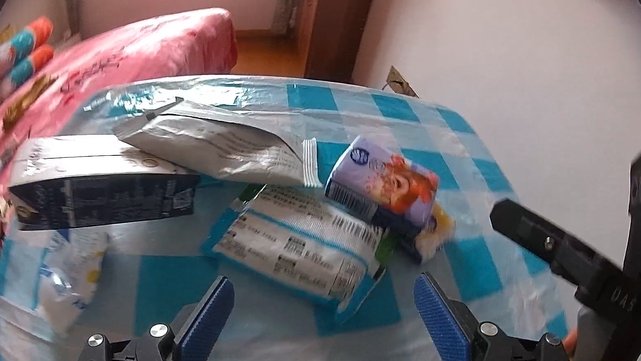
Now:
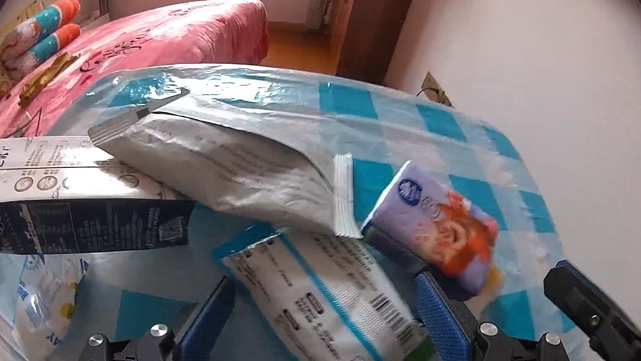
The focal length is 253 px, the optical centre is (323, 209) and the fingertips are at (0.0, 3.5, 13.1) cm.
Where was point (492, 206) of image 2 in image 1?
[444, 171]
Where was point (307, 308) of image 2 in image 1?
[295, 246]
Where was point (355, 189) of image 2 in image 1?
[320, 162]
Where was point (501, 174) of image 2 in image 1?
[454, 146]
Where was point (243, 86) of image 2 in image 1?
[223, 93]
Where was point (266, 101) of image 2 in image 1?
[244, 103]
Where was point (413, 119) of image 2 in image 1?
[369, 107]
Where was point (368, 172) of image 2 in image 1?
[331, 151]
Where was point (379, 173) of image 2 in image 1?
[340, 151]
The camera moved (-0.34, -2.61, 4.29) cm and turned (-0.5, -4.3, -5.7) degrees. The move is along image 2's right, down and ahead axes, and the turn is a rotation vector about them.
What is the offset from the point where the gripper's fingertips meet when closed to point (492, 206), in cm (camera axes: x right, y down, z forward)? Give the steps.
In image 1: (444, 171)
Lens distortion: too large to triangulate
Estimated depth ≈ 19.4 cm
Right of the camera ≈ 15.6 cm
Down from the camera ≈ -0.2 cm
Offset = (right, down, depth) − fingertips = (15.6, -0.2, 19.4) − (0.0, 3.5, 13.1) = (15.6, -3.7, 6.3) cm
If I closed now, would that point be between the fingertips? no
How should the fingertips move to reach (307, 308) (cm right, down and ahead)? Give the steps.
In image 1: (295, 246)
Lens distortion: too large to triangulate
Estimated depth ≈ 9.6 cm
Right of the camera ≈ -0.6 cm
Down from the camera ≈ 4.0 cm
Offset = (right, down, depth) − fingertips = (-0.6, 4.0, 9.6) − (0.0, 3.5, 13.1) = (-0.6, 0.5, -3.5) cm
If I closed now, would that point be between the fingertips? maybe
